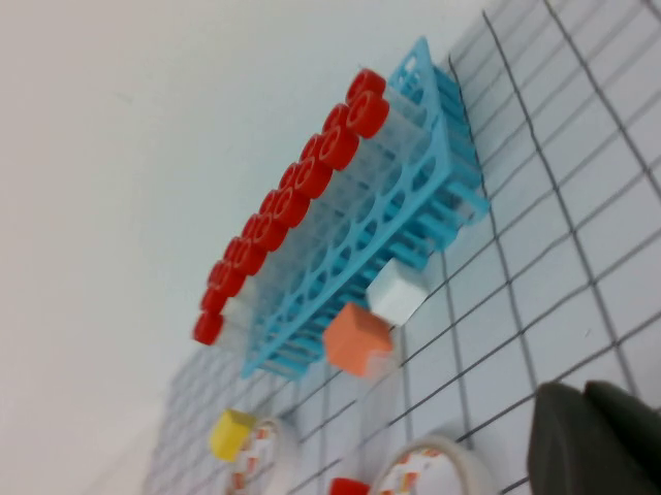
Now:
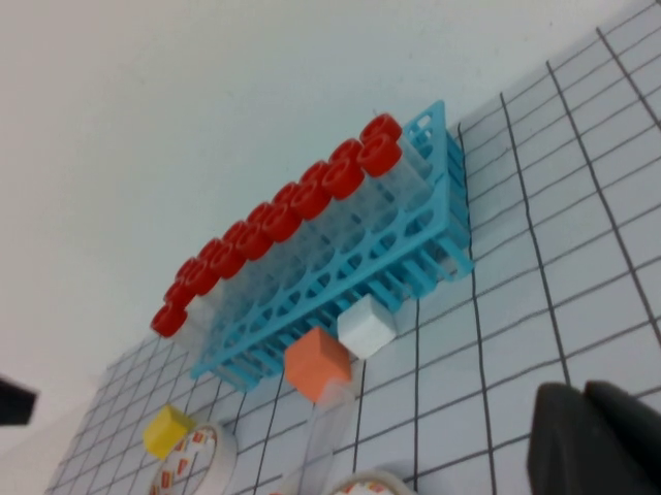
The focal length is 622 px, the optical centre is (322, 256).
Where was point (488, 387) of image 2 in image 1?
[524, 328]
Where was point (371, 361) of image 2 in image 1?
[409, 325]
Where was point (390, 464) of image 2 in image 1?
[442, 427]
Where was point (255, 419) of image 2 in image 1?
[311, 405]
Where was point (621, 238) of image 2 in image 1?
[629, 138]
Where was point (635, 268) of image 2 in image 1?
[649, 167]
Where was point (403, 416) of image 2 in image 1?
[447, 375]
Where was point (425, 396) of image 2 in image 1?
[465, 351]
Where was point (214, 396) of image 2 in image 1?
[269, 391]
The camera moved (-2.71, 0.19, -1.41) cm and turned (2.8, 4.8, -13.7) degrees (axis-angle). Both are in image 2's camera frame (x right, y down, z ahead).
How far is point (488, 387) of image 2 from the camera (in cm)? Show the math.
Same point in image 1: (524, 328)
Lens distortion: small
Without the rotation = (524, 328) rotated by (-2.8, -4.8, 13.7) degrees = (444, 396)
Shift in x = 444 - 488 = -44 px
Pixels from centre = 444 - 322 = 122 px
Depth = (focal length * move right - pixels from centre * move ahead) / shift = (622 * (-2.71) - 122 * (-1.41)) / (-44) = (-1685.62 - (-172.02)) / (-44) = -1513.6 / (-44) = 34.4 cm
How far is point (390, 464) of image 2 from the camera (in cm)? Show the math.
Same point in image 1: (442, 427)
Lens distortion: small
Without the rotation = (442, 427) rotated by (-2.8, -4.8, 13.7) degrees = (343, 476)
Shift in x = 343 - 390 = -47 px
Pixels from centre = 343 - 322 = 21 px
Depth = (focal length * move right - pixels from centre * move ahead) / shift = (622 * (-2.71) - 21 * (-1.41)) / (-47) = (-1685.62 - (-29.61)) / (-47) = -1656.01 / (-47) = 35.2 cm
